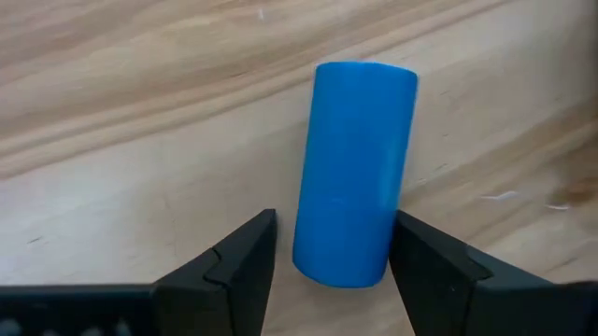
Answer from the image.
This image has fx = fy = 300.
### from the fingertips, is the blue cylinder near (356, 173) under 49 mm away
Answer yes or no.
yes

